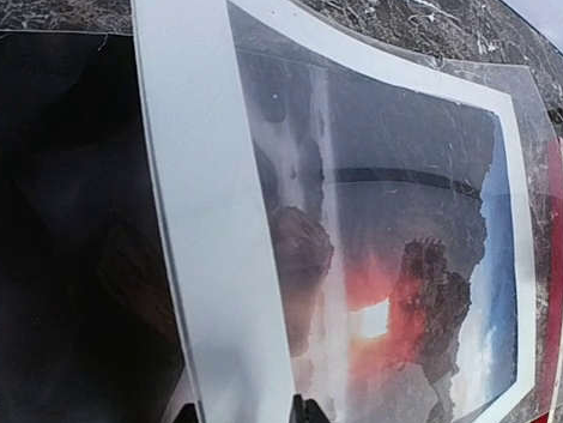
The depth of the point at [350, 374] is 8.7 inches.
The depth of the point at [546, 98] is 17.3 inches.
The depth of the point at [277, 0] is 8.8 inches.
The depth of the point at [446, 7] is 13.0 inches.
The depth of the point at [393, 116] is 10.3 inches.
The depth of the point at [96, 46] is 6.5 inches.
